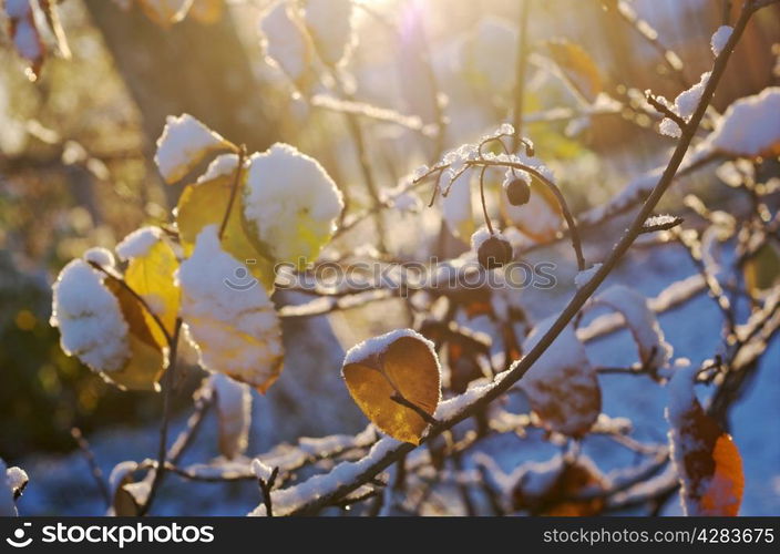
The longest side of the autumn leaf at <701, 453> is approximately six centimetres.
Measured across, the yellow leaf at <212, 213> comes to three centimetres.
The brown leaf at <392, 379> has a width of four centimetres.
